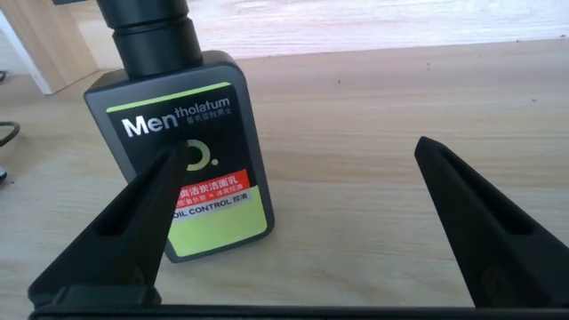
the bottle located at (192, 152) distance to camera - 0.136 m
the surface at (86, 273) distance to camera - 0.064 m
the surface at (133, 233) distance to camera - 0.076 m
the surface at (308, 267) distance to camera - 0.157 m
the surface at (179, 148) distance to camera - 0.117 m
